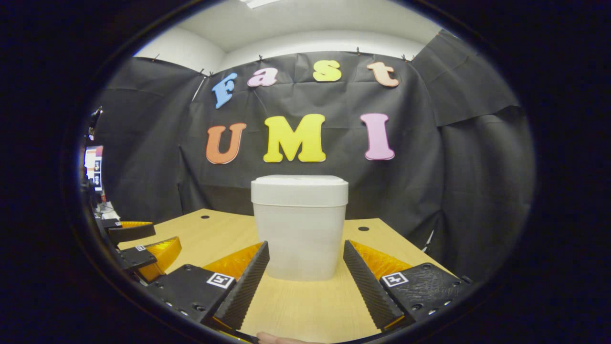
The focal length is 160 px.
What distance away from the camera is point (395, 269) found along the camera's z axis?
75 millimetres

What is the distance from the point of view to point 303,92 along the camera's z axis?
82.4 centimetres

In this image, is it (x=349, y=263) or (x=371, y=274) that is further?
(x=349, y=263)

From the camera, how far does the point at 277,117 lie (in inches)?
32.70

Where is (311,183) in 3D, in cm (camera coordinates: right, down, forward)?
(0.8, 1.3, 26.6)

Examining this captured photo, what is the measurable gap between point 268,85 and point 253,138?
17.60 inches

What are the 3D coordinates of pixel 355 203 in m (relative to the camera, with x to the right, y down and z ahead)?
(0.267, 0.166, 0.803)

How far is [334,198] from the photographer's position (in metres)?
0.269

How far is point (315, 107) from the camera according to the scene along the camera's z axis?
812 millimetres

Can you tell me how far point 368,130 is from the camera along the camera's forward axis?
29.33 inches

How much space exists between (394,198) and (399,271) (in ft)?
2.666

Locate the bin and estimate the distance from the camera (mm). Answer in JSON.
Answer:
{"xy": [299, 230], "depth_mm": 280}

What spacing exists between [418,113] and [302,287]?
1.096 metres

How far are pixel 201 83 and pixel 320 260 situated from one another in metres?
1.664

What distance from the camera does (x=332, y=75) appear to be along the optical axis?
0.794m

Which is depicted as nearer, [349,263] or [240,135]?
[349,263]

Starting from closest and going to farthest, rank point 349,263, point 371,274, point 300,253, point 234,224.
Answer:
point 371,274, point 349,263, point 300,253, point 234,224

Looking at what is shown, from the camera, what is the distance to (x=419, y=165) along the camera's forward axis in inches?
27.55
